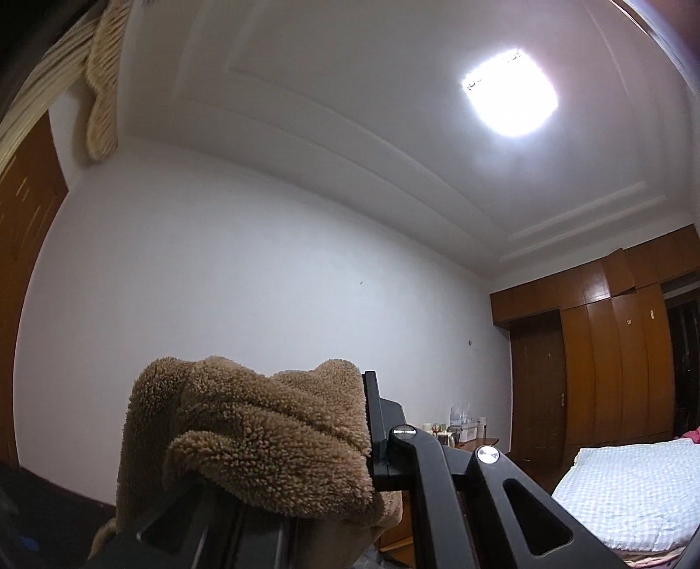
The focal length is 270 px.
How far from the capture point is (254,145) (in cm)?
163.8

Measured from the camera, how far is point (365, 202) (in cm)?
229.2

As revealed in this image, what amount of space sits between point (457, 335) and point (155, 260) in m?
3.031

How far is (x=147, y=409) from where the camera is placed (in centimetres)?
6.8

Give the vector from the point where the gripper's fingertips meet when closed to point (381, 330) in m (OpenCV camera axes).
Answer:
(0.245, 0.168, 2.211)

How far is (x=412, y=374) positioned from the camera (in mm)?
2460

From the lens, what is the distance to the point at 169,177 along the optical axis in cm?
149.0

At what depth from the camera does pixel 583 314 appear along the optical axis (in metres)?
2.495

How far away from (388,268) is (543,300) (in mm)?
2285

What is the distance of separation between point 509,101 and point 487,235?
170.5cm

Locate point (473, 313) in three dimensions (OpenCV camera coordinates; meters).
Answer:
(1.551, 0.082, 3.241)

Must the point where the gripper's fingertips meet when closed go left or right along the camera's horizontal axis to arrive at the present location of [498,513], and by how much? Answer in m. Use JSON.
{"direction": "right", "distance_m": 0.037}

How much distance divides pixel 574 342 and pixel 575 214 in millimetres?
1605

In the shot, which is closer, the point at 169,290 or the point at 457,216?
the point at 169,290

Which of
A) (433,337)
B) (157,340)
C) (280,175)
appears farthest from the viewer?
(433,337)

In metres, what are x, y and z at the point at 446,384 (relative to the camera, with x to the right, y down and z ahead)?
(1.020, 0.844, 2.721)

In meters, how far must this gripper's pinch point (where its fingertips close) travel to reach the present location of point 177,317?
1.735

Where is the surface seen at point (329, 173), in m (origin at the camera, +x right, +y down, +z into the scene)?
(-0.192, -1.076, 1.965)

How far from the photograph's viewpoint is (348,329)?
216.0cm

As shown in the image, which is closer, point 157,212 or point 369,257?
point 157,212

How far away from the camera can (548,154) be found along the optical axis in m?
1.524

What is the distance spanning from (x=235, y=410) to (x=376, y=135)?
201.0 cm

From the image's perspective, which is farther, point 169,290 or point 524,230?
point 524,230

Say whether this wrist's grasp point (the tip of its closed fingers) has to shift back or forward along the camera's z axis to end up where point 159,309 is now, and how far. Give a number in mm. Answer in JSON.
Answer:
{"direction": "forward", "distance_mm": 1260}

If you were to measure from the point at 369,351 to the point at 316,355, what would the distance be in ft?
1.616

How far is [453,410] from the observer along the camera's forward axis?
2.700 m

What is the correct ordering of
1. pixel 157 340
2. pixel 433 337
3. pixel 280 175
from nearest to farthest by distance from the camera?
1. pixel 157 340
2. pixel 280 175
3. pixel 433 337
